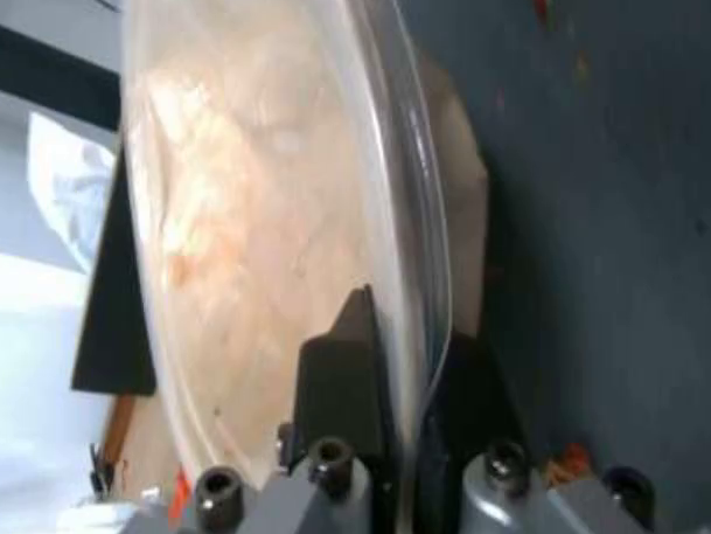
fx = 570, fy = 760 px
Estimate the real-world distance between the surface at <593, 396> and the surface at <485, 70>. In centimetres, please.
8.9 cm
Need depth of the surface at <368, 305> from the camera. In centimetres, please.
12.6 cm
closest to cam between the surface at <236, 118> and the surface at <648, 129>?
The surface at <648, 129>
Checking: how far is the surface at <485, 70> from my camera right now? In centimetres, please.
18.9 cm
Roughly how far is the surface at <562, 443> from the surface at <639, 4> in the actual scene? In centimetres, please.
8.4 cm
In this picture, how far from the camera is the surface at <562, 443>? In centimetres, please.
14.6 cm
